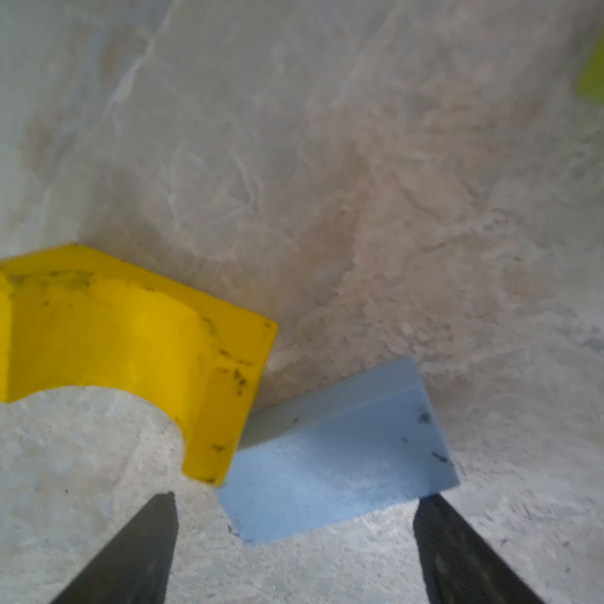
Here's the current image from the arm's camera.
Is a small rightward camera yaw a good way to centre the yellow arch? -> No.
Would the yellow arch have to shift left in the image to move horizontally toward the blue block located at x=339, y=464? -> No.
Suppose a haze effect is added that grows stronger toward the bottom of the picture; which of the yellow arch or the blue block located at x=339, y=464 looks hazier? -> The blue block.
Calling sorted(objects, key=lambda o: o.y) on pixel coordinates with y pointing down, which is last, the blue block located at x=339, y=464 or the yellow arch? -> The blue block.
